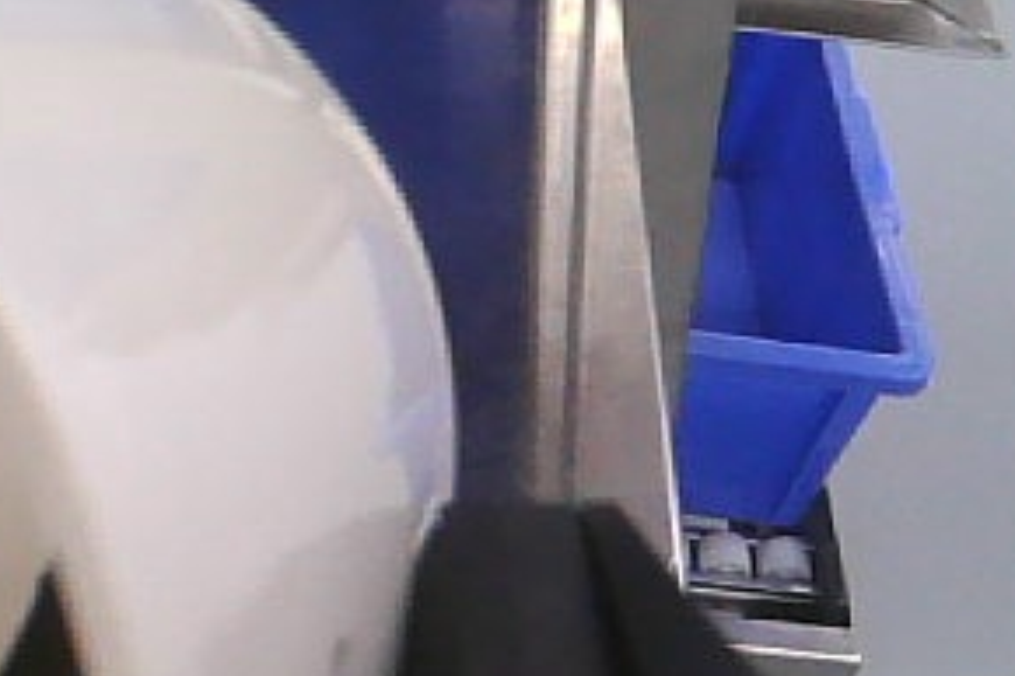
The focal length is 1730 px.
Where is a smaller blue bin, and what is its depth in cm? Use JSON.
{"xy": [771, 394], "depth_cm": 91.4}
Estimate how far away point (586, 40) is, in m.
0.492
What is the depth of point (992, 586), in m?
1.205
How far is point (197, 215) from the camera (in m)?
0.096
